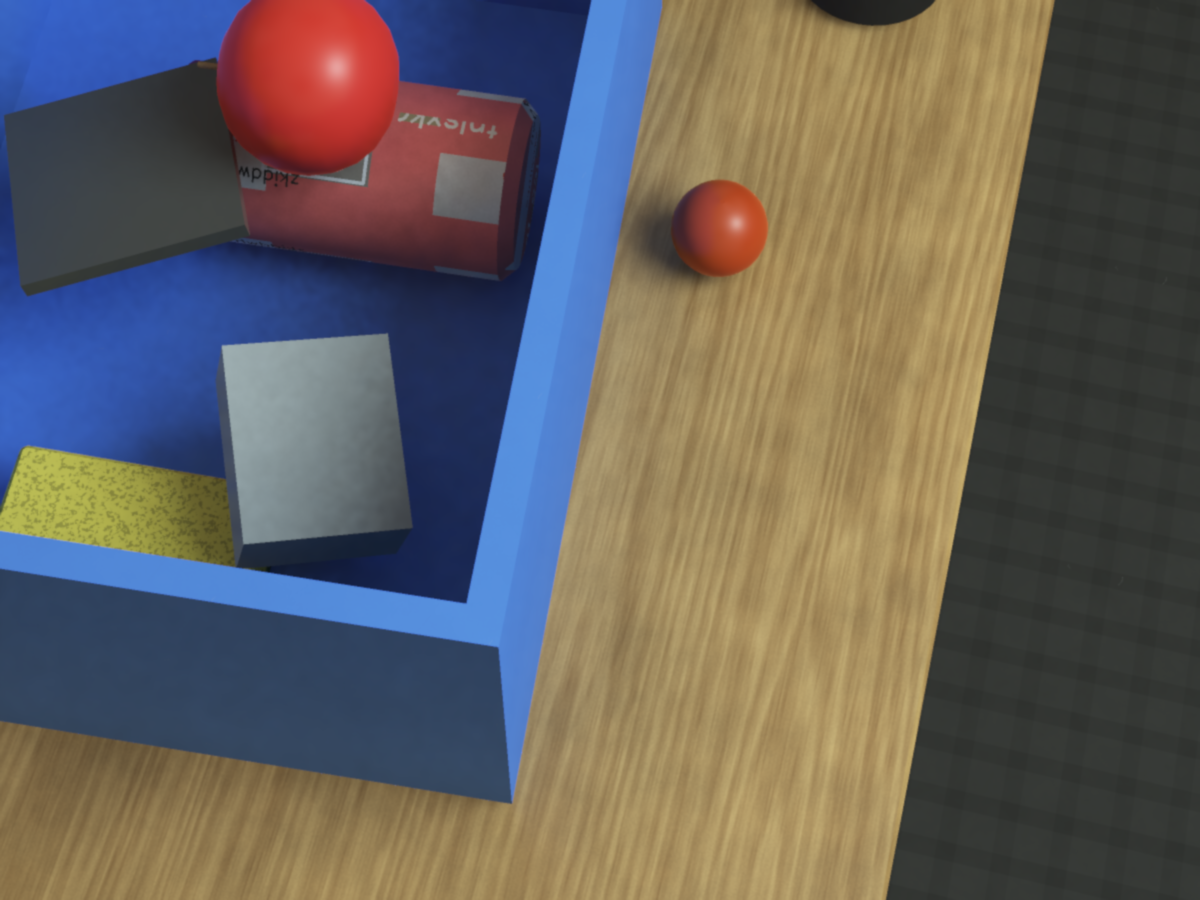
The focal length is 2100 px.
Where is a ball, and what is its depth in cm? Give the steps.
Position in the image: (719, 228)
Edge pixels: (719, 179), (719, 276)
Size in pixels = 276 - 179 = 97 px
Real size ~ 4.2 cm
Distance from the camera = focal length * real size / size in pixels = 2100 * 4.2 / 97 = 90.9 cm
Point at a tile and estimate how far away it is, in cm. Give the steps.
Position in the image: (122, 178)
Edge pixels: (13, 206), (234, 146)
Size in pixels = sqrt((234 - 13)**2 + (206 - 146)**2) = 229 px
Real size ~ 9.3 cm
Distance from the camera = focal length * real size / size in pixels = 2100 * 9.3 / 229 = 85.3 cm
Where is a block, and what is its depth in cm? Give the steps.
Position in the image: (312, 450)
Edge pixels: (301, 340), (325, 560)
Size in pixels = sqrt((325 - 301)**2 + (560 - 340)**2) = 221 px
Real size ~ 8.8 cm
Distance from the camera = focal length * real size / size in pixels = 2100 * 8.8 / 221 = 83.6 cm
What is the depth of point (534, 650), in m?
0.828
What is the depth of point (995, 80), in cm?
99.2
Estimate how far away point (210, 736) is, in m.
0.817
